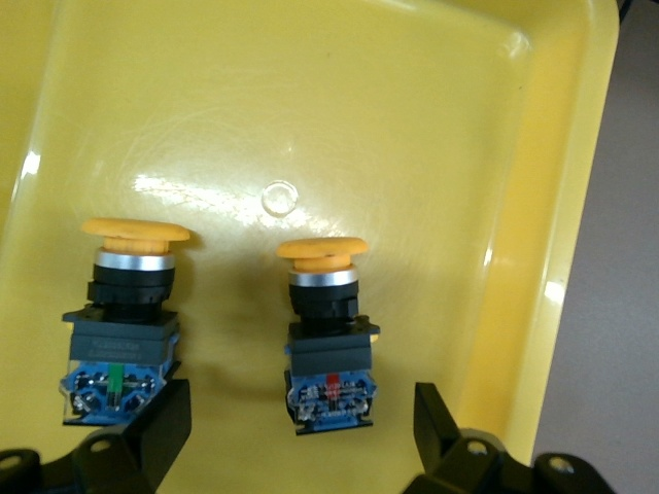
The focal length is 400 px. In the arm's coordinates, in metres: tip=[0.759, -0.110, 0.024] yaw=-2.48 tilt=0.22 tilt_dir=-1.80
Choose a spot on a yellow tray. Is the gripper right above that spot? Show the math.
Yellow tray: at (309, 103)
Spot straight below the gripper: (305, 393)
Gap right in the picture ≈ 0.006 m
Gap up in the picture ≈ 0.128 m
Picture right, in the arm's axes = (cos(yaw), sin(yaw)) = (cos(-2.48), sin(-2.48)) = (-0.789, -0.614)
Picture up, in the arm's axes = (-sin(yaw), cos(yaw)) = (0.614, -0.789)
Move = gap right · picture right + gap up · picture up = 0.006 · (-0.789, -0.614) + 0.128 · (0.614, -0.789) = (0.074, -0.105) m
Target = tip + move = (0.759, -0.110) + (0.074, -0.105) = (0.833, -0.215) m
Length of the move = √(0.074² + (-0.105)²) = 0.128 m
Lined up (within 0.02 m)? 0.128 ≥ 0.02, so no
